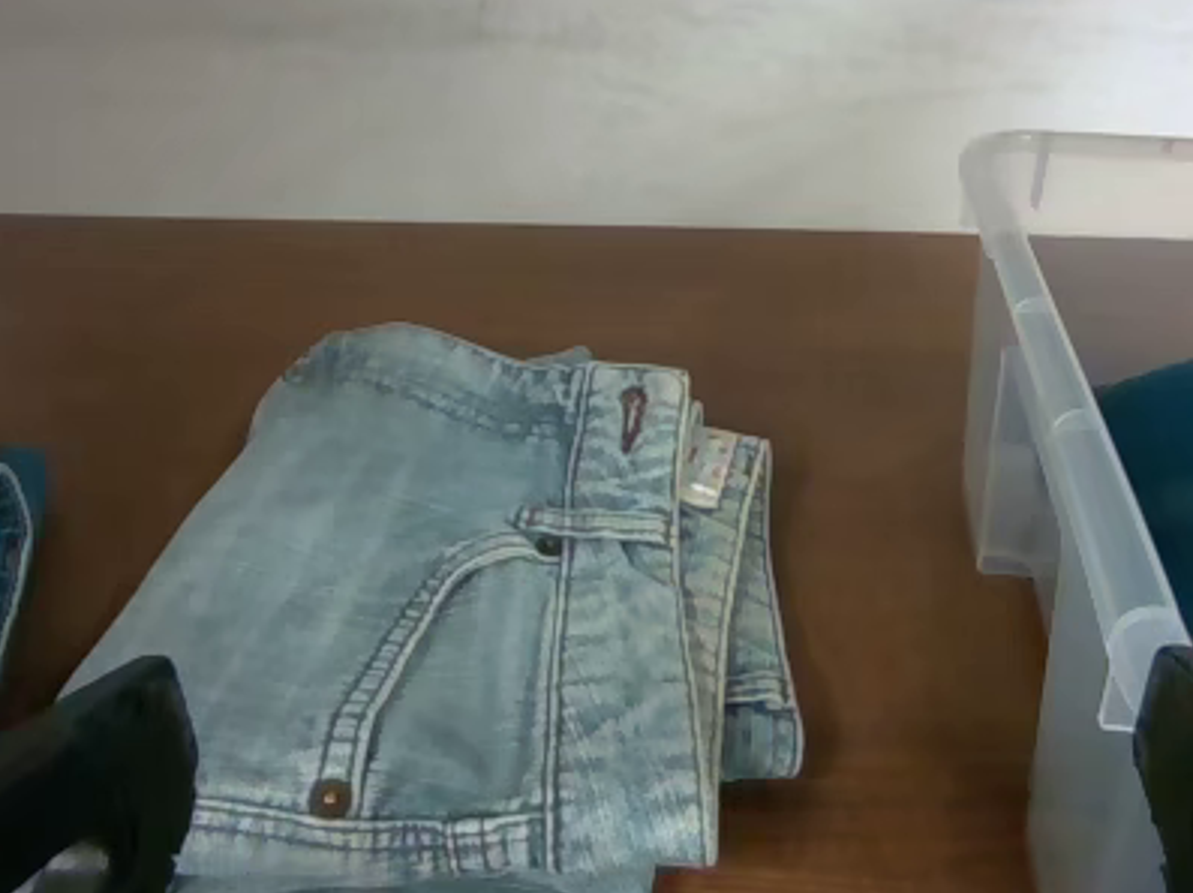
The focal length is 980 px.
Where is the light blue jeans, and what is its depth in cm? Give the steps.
Position in the image: (446, 602)
Edges: (124, 610), (776, 610)
Apparent size = 776 − 124 = 652 px
Physical size ≈ 19.7 cm
Distance from the camera = focal length × physical size ÷ apparent size = 980 × 19.7 ÷ 652 = 29.6 cm
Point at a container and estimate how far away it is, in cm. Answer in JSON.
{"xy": [1161, 239], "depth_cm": 35.9}
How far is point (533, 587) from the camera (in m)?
0.302
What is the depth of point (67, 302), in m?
0.551
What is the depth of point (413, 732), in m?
0.250
